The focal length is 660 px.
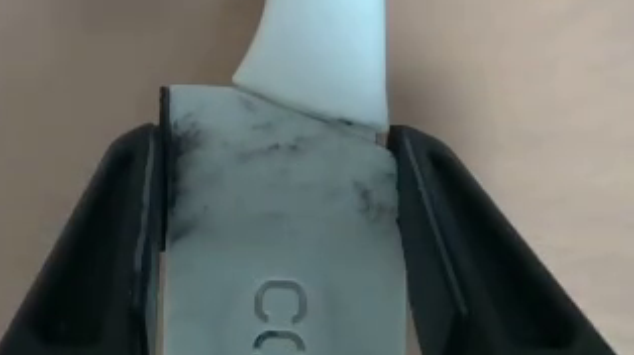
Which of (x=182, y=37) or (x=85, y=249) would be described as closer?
(x=85, y=249)

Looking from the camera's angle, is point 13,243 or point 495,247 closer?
point 495,247

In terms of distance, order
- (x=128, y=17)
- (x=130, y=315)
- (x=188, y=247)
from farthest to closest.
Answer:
1. (x=128, y=17)
2. (x=188, y=247)
3. (x=130, y=315)

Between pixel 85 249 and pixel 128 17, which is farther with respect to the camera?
pixel 128 17

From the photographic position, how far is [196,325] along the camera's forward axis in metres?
0.12

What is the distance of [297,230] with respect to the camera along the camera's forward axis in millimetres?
125

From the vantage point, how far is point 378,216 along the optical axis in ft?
0.42

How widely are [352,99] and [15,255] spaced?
8.5 centimetres

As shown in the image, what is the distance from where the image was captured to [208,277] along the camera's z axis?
0.12 meters

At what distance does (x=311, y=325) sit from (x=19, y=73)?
0.09 metres

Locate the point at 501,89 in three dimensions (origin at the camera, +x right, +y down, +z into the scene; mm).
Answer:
(46, -23, 173)

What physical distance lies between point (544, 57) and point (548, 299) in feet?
0.32

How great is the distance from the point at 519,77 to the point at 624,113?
0.03 m

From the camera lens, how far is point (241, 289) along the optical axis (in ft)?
0.40

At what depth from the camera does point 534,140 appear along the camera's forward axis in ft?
0.57

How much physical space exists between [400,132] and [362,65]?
0.02m

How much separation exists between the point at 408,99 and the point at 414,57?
1.2 centimetres

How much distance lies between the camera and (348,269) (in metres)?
0.13

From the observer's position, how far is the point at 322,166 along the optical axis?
0.418ft

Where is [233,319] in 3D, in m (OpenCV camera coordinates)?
(-0.016, 0.026, 0.122)

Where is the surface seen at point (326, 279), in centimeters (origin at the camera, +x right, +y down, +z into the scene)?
(0.1, 1.9, 12.5)

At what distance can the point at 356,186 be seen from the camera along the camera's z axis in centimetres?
12.8

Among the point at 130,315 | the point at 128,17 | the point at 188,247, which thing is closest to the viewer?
the point at 130,315
